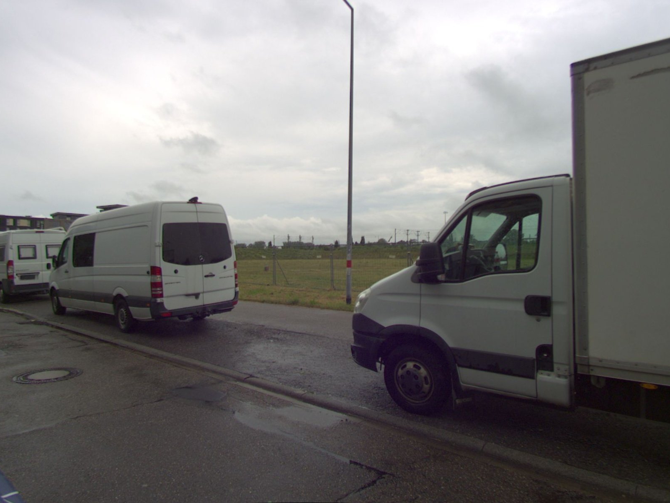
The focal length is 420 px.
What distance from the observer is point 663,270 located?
290 centimetres

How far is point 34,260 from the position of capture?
1380 centimetres

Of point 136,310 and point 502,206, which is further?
point 136,310

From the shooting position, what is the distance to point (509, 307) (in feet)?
11.7

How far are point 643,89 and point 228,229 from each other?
7254 millimetres

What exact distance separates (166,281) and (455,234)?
18.3ft

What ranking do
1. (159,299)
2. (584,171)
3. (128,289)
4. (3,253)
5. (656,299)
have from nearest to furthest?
(656,299) → (584,171) → (159,299) → (128,289) → (3,253)

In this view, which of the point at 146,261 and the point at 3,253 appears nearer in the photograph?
the point at 146,261

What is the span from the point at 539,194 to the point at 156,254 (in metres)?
6.34

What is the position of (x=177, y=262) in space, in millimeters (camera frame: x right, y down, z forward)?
(-3011, 202, 7772)

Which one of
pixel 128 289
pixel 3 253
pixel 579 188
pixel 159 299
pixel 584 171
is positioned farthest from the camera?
pixel 3 253

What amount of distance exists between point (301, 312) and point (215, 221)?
360 centimetres

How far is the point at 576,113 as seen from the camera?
3.34 m

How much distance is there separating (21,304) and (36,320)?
4.11 m

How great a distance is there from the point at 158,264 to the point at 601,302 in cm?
675

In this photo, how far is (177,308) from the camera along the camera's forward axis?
25.2 feet

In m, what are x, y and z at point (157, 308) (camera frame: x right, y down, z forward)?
(-3.28, 1.02, 7.47)

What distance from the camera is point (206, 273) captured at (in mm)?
8175

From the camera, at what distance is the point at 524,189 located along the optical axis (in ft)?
11.8

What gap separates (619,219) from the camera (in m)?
3.04

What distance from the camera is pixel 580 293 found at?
3.15 meters

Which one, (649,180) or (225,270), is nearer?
(649,180)

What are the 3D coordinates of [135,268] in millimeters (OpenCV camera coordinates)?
(-3904, 315, 7879)
